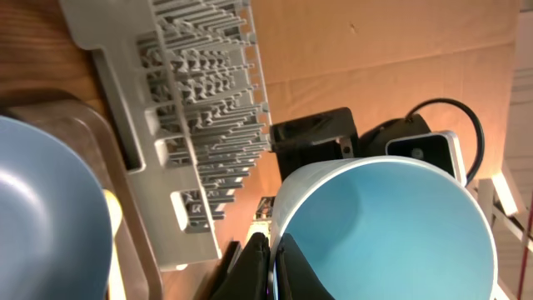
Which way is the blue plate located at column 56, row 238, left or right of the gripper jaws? left
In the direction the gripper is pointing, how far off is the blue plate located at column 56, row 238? about 10.8 centimeters
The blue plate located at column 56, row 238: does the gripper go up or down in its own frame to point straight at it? down
